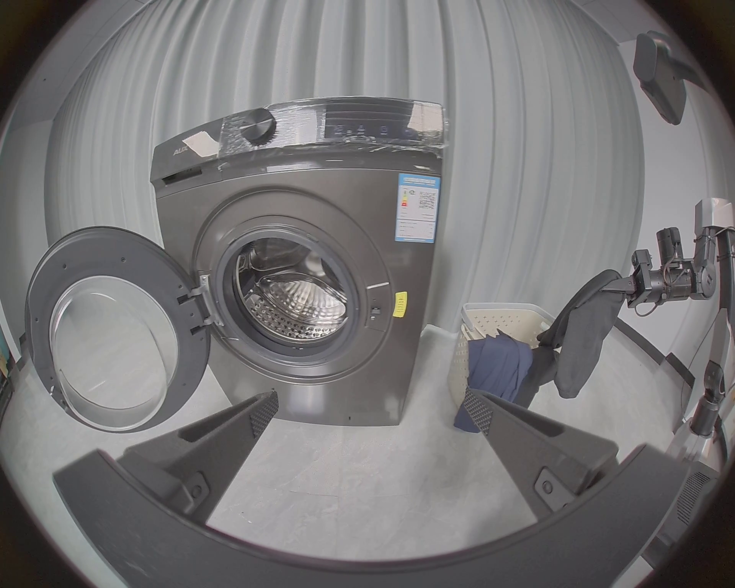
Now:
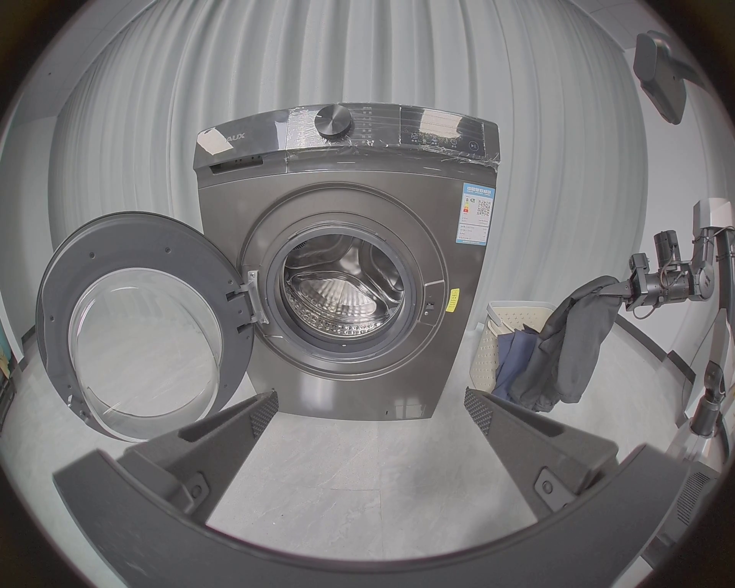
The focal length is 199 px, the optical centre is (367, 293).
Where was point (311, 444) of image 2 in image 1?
[275, 445]
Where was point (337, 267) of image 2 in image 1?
[302, 268]
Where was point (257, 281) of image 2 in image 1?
[208, 284]
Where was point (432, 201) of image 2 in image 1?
[364, 196]
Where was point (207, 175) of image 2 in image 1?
[161, 186]
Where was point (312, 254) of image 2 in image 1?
[277, 256]
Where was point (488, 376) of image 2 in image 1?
[462, 383]
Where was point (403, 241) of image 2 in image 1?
[338, 241]
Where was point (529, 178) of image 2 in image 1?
[513, 172]
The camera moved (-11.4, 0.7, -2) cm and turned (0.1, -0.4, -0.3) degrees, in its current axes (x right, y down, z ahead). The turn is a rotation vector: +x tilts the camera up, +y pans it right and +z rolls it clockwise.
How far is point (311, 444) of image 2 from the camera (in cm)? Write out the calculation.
Same point in image 1: (275, 445)
Lens distortion: too large to triangulate
Estimated depth ≈ 52.3 cm
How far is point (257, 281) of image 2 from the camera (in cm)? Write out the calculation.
Same point in image 1: (208, 284)
Lens distortion: too large to triangulate
Estimated depth ≈ 39.6 cm
